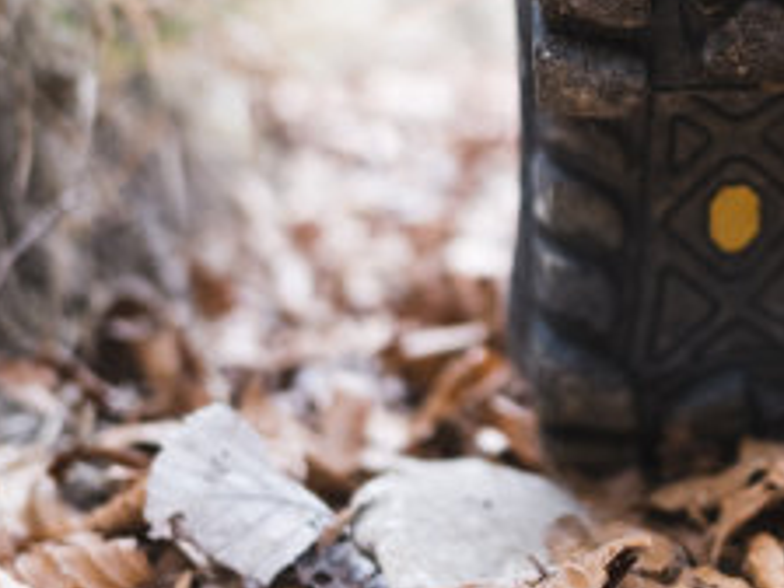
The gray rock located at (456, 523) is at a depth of 16 inches.
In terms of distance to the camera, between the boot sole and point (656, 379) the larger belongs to point (656, 379).
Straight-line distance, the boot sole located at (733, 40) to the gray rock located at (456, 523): 5 inches.
